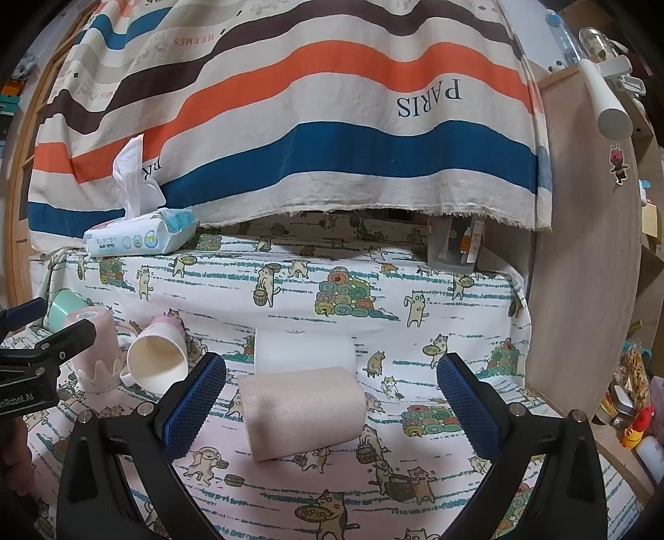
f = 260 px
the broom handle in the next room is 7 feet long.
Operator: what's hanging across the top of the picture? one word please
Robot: curtain
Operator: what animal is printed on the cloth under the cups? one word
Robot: cats
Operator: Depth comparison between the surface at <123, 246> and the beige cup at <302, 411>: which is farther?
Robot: surface at <123, 246>
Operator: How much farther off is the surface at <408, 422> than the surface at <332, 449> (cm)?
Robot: 4.2
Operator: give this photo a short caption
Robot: robot gripper over a cat-print cloth
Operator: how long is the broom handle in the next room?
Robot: 7 feet
